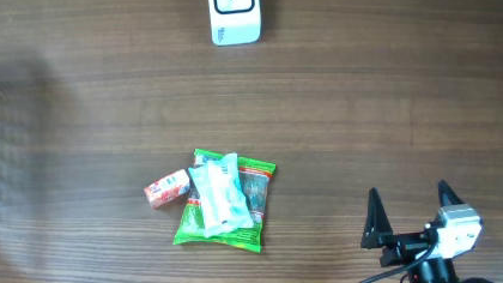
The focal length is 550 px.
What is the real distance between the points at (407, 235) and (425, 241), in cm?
2.3
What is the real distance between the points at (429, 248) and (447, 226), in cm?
8.9
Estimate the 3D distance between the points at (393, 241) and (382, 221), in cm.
2.8
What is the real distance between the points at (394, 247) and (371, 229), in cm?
5.9
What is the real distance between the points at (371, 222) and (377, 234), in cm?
5.6
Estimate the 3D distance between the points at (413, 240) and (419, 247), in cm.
1.1
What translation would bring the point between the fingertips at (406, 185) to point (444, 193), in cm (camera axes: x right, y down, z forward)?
5.3, 1.1, 0.2
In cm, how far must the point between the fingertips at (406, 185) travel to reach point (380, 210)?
6.9
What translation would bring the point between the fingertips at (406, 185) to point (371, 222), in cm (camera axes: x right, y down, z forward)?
-4.9, 5.0, -0.8
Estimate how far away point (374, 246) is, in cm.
70.7
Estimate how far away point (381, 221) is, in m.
0.694
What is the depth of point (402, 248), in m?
0.675
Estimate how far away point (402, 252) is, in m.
0.675
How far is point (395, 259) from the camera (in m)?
0.703
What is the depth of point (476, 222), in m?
0.693
